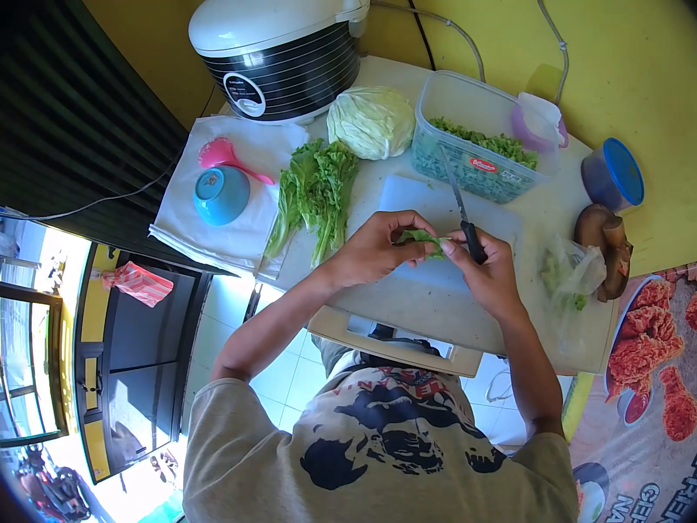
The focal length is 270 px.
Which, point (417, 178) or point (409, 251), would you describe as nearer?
point (409, 251)

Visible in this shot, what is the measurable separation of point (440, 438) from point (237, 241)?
1.248ft

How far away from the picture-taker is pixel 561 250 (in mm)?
324

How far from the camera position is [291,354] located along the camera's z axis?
1335mm

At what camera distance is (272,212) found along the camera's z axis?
39.7cm

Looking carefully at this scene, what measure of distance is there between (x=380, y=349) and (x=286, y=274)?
182mm

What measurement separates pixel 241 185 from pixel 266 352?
0.862 ft

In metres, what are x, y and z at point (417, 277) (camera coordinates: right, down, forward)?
(0.098, 0.024, 0.377)

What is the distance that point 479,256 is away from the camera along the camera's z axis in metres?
0.295

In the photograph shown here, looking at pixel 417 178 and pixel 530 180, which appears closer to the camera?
pixel 530 180

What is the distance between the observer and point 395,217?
306 mm

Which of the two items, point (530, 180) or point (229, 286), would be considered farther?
point (229, 286)

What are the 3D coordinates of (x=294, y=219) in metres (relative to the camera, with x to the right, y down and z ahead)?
(-0.080, -0.061, 0.385)

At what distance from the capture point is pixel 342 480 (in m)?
0.155

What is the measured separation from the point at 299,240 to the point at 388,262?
15.7 centimetres

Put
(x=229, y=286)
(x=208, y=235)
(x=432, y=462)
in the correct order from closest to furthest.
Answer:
(x=432, y=462), (x=208, y=235), (x=229, y=286)

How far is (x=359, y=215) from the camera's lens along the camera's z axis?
394mm

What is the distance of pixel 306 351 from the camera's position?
1.333 metres

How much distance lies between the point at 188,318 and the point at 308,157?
1.306 m

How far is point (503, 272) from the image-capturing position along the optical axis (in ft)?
0.894

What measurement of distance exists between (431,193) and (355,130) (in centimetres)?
14.7

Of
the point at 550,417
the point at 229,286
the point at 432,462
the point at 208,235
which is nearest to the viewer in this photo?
the point at 432,462

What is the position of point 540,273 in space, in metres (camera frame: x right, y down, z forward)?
(0.317, 0.022, 0.360)
